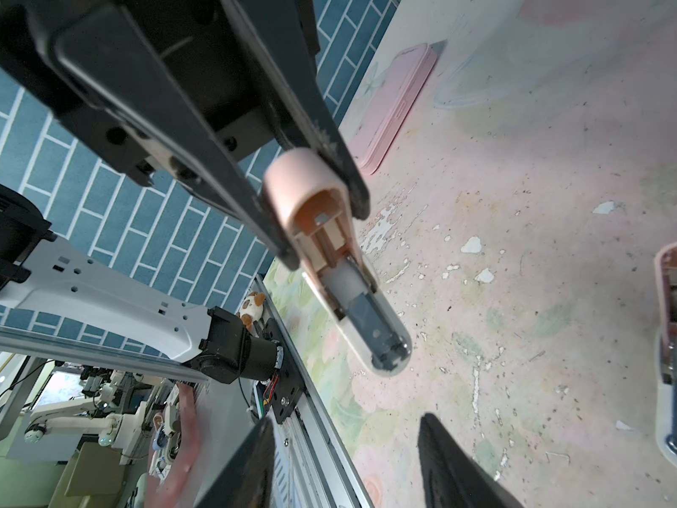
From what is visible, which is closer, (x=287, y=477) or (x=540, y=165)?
(x=540, y=165)

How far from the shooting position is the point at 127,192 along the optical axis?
0.596 meters

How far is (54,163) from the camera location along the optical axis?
538 mm

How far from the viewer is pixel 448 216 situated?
1.058 ft

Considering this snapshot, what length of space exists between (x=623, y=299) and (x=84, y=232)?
0.809 m

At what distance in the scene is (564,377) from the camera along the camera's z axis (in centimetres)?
19.0

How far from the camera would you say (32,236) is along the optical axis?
0.895ft

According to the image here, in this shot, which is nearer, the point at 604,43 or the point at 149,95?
the point at 149,95

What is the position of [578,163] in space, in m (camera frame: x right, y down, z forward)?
(0.197, -0.069, 0.236)

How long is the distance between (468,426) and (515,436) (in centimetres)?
3.5

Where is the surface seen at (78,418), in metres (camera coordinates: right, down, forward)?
(-0.936, 0.553, 1.014)

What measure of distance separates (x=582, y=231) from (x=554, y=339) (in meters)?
0.080

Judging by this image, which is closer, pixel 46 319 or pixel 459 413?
pixel 459 413

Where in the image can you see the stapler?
(351,299)

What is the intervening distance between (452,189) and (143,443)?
136.2 cm

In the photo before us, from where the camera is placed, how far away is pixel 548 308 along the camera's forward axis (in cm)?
21.3

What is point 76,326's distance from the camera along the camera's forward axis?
610mm

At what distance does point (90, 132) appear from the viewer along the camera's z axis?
99 mm
